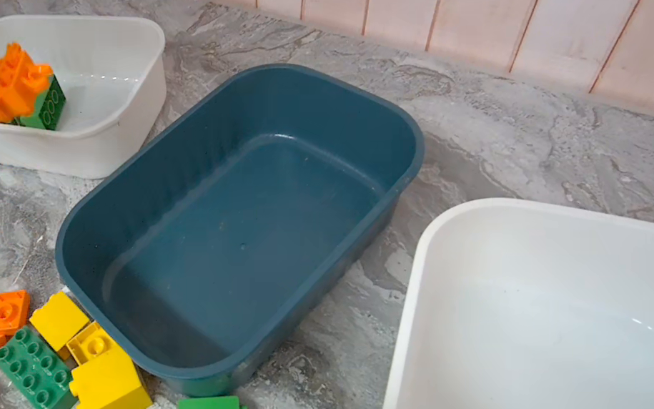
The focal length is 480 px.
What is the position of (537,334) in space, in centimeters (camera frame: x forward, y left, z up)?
(33.8, -11.8, -7.5)

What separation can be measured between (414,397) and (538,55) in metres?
0.34

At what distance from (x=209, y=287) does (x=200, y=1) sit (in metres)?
0.40

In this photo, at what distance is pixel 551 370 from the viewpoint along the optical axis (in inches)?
12.82

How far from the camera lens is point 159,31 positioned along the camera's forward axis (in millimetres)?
436

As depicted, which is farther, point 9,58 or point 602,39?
point 602,39

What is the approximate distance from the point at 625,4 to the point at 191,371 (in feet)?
1.41

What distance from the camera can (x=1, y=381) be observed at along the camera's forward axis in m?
0.29

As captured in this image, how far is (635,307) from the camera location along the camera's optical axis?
339 mm

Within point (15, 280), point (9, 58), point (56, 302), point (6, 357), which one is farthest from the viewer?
point (15, 280)

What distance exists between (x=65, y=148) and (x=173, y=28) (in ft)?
0.83

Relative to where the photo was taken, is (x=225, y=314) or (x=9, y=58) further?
(x=225, y=314)

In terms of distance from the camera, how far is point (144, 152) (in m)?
0.34

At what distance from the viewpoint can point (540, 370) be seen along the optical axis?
0.33m

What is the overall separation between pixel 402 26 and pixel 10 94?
41.4 cm

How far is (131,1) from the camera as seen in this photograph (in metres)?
0.61

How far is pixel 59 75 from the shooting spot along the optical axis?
497 millimetres

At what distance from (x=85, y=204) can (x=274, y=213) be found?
147 mm

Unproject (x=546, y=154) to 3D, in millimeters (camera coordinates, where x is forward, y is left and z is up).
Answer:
(440, -155, 34)

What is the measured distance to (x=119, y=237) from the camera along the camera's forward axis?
0.34m

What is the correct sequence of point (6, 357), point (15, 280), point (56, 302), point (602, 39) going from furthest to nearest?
point (602, 39), point (15, 280), point (56, 302), point (6, 357)

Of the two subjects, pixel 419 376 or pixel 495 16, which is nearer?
pixel 419 376

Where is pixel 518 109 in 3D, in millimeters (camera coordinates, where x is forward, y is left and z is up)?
(473, -146, 72)
